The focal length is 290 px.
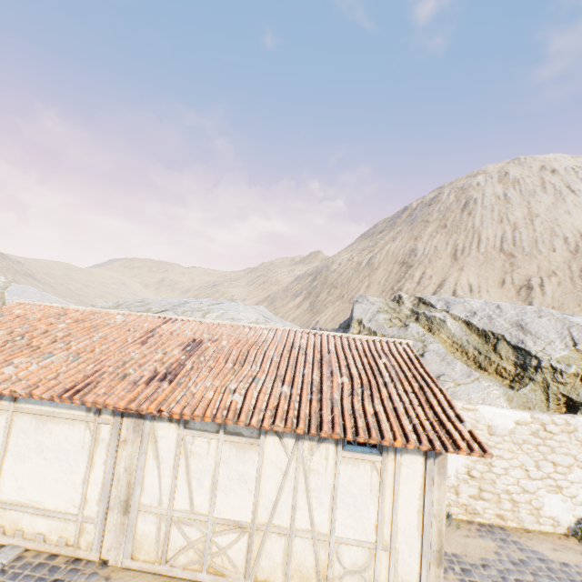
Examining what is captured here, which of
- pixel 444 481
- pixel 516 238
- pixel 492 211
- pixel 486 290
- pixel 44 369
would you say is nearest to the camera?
pixel 444 481

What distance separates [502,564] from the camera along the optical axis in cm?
632

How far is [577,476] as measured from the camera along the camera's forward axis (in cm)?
775

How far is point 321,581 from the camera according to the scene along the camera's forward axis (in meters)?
5.03

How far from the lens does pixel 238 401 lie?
5094 millimetres

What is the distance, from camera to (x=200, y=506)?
5.34 meters

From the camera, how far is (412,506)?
5.09 meters

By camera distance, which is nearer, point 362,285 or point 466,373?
point 466,373

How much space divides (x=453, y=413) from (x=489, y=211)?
5677 centimetres

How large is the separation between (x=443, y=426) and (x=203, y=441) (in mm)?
4270

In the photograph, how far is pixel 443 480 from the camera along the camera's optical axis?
16.7ft

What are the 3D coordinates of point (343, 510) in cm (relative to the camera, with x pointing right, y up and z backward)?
(93, -390, -516)

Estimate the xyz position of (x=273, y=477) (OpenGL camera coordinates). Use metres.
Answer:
(-0.32, -3.41, -5.31)

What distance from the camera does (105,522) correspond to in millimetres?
5449

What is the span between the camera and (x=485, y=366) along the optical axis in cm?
1214

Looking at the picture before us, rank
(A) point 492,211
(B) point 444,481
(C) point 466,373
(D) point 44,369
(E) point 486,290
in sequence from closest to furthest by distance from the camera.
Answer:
(B) point 444,481 < (D) point 44,369 < (C) point 466,373 < (E) point 486,290 < (A) point 492,211

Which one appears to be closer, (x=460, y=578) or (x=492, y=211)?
(x=460, y=578)

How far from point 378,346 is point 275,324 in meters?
16.6

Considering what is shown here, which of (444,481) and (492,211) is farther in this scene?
(492,211)

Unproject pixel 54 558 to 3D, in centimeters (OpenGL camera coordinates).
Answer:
(-433, -490, -532)

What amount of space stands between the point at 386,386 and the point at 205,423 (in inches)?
143

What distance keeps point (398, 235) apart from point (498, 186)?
820 inches

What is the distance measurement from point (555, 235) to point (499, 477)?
45.3m
